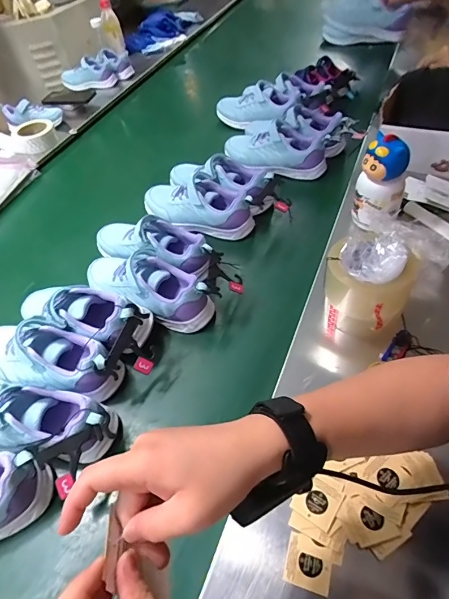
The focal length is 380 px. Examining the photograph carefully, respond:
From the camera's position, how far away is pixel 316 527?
1.297 ft

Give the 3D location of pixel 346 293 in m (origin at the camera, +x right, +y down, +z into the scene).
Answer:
(0.155, -0.008, 0.483)

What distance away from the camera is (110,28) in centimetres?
124.2

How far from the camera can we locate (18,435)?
1.505 feet

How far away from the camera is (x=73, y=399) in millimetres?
492

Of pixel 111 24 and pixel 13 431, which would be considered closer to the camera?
pixel 13 431

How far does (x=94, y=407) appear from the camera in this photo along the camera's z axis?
474mm

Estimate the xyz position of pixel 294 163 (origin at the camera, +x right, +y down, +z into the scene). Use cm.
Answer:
(14.9, -28.7, 80.9)

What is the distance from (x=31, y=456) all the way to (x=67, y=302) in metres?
0.23

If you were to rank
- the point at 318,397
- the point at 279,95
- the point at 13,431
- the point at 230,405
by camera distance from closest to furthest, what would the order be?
the point at 318,397, the point at 13,431, the point at 230,405, the point at 279,95

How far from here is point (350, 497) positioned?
0.41m

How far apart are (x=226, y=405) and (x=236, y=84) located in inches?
49.33

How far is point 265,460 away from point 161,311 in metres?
0.38

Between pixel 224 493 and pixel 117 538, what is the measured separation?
7.7 cm

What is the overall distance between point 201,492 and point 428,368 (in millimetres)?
211

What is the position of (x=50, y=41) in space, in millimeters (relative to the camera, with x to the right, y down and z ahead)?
(-549, -813, 1202)

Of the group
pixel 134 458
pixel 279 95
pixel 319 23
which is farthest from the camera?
pixel 319 23

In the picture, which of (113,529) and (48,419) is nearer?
(113,529)

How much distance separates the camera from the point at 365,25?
3.297 ft

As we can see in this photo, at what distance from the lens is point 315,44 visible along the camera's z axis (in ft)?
4.16

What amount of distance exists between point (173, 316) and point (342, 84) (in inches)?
32.64

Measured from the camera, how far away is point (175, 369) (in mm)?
569

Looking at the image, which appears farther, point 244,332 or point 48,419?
point 244,332
